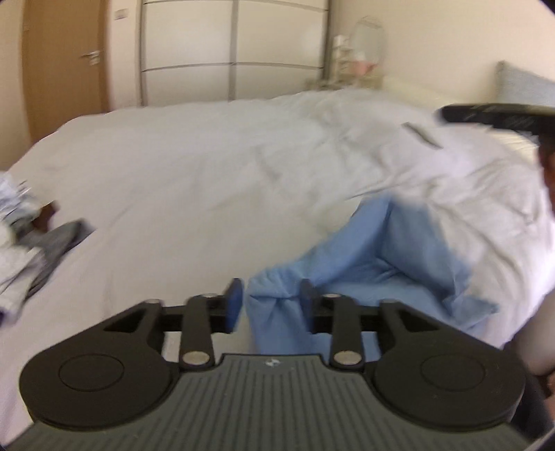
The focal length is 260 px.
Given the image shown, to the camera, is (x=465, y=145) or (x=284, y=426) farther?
(x=465, y=145)

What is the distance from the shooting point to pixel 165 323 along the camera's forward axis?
89mm

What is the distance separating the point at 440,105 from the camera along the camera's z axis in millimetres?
1202

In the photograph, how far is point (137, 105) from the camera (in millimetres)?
1915

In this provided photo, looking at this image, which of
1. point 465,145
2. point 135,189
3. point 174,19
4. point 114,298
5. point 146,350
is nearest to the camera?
point 146,350

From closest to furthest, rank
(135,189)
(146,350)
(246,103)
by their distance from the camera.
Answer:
(146,350), (135,189), (246,103)

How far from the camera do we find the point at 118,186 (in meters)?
0.465

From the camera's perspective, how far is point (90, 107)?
1.711m

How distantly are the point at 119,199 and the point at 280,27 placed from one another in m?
2.338

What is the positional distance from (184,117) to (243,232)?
818mm

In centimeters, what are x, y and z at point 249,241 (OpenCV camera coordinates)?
(-3.6, 2.6, 38.0)

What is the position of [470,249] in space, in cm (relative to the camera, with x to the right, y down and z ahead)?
(37.6, 4.9, 39.0)

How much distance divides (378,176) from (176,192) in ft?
1.631

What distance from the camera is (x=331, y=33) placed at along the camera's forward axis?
6.639 feet

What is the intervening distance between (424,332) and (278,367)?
47 millimetres

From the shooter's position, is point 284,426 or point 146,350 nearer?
point 284,426

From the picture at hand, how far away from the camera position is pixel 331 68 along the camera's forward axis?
2141 millimetres

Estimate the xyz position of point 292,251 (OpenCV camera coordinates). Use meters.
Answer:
(0.026, 0.040, 0.370)

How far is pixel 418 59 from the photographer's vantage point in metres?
1.342

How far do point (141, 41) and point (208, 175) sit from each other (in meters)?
2.078

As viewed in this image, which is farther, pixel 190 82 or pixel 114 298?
pixel 190 82

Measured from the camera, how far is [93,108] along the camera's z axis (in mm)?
1730

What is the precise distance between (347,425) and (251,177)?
561 mm
